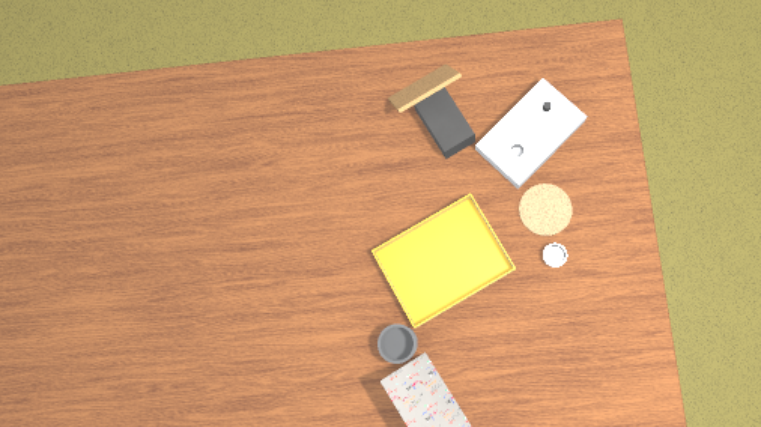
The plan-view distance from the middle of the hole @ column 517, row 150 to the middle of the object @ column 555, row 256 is 179 mm.
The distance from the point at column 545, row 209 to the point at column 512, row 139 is 127 mm.
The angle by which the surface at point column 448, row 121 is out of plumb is 90°.
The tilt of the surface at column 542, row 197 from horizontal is 0°.
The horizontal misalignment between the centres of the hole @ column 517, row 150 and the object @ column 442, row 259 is 214 mm.
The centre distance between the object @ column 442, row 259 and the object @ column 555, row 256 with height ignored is 178 mm.
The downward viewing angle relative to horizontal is 77°.
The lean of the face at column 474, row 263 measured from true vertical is 90°.
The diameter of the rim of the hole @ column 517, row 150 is 22 mm.
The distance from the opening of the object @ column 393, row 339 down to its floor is 36 mm.
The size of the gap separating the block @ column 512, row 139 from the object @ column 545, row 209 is 12 mm.
